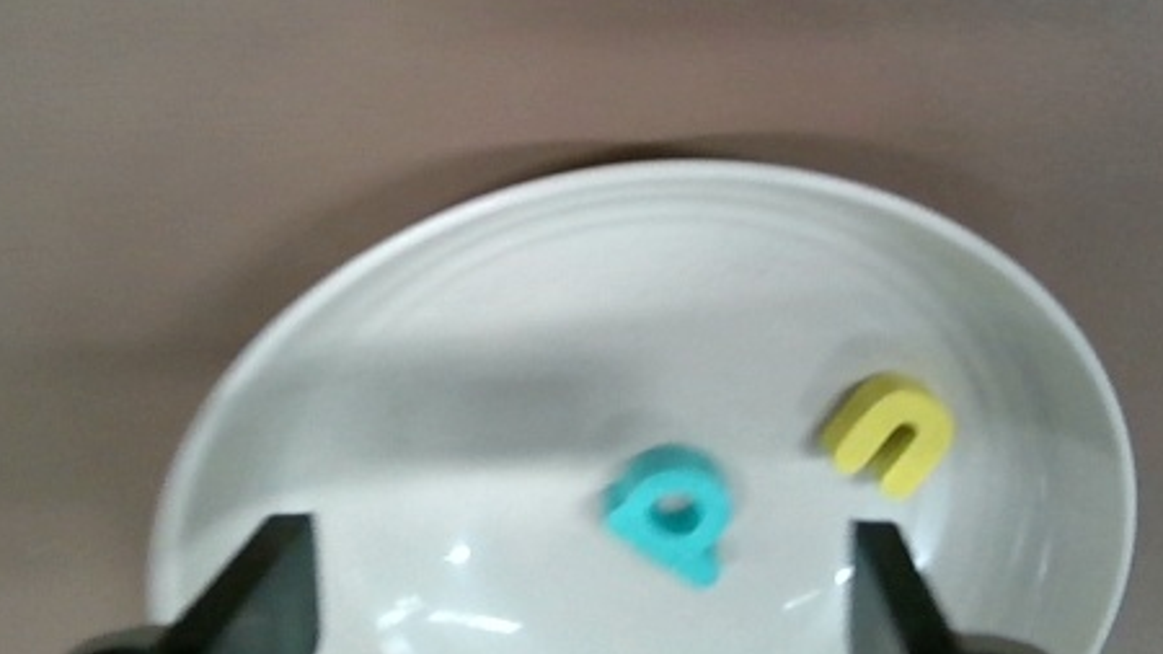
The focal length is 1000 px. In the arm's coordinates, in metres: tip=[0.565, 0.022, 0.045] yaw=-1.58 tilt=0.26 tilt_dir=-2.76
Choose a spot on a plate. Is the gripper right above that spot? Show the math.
Plate: pixel (453, 396)
Spot straight below the gripper: (579, 392)
Offset right in the image ≈ -0.026 m
Offset up in the image ≈ 0.002 m
Image right, in the arm's axes = (cos(yaw), sin(yaw)) = (cos(-1.58), sin(-1.58)) = (-0.009, -1.000)
Image up, in the arm's axes = (-sin(yaw), cos(yaw)) = (1.000, -0.009)
Move = offset right * image right + offset up * image up = -0.026 * (-0.009, -1.000) + 0.002 * (1.000, -0.009) = (0.002, 0.026) m
New position = tip + move = (0.565, 0.022) + (0.002, 0.026) = (0.567, 0.048) m
Distance to move = sqrt(0.002^2 + 0.026^2) = 0.026 m
Lined up (within 0.02 m)? 0.026 >= 0.02, so no
